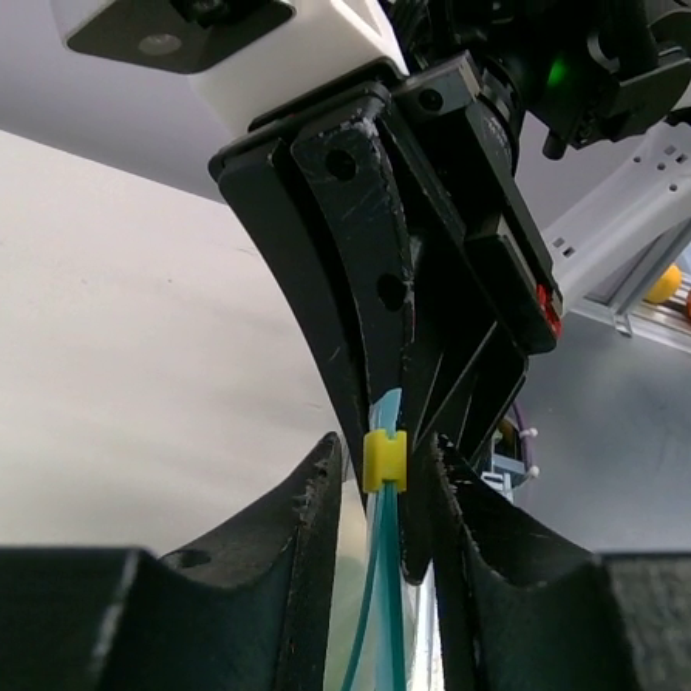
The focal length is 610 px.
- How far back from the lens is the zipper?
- Approximately 13.7 cm.
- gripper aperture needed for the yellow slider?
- Approximately 1.1 cm.
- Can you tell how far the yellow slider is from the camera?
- Approximately 15.5 cm.
